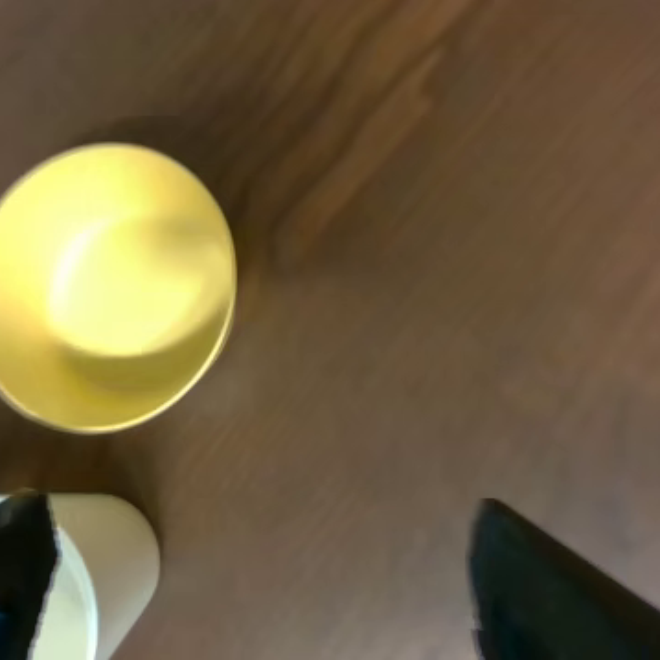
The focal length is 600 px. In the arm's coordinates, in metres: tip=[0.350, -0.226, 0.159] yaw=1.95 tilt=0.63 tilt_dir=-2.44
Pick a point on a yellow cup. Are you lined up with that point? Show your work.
Yellow cup: pixel (102, 263)
Going straight down, the gripper lands at: (343, 472)
Gap right in the image ≈ -0.116 m
Gap up in the image ≈ 0.098 m
Image right, in the arm's axes = (cos(yaw), sin(yaw)) = (cos(1.95), sin(1.95)) = (-0.370, 0.929)
Image up, in the arm's axes = (-sin(yaw), cos(yaw)) = (-0.929, -0.370)
Move = gap right * image right + gap up * image up = -0.116 * (-0.370, 0.929) + 0.098 * (-0.929, -0.370) = (-0.048, -0.144) m
New position = tip + move = (0.350, -0.226) + (-0.048, -0.144) = (0.302, -0.370) m
Distance to move = sqrt((-0.048)^2 + (-0.144)^2) = 0.152 m
Lined up (within 0.02 m)? 0.152 >= 0.02, so no
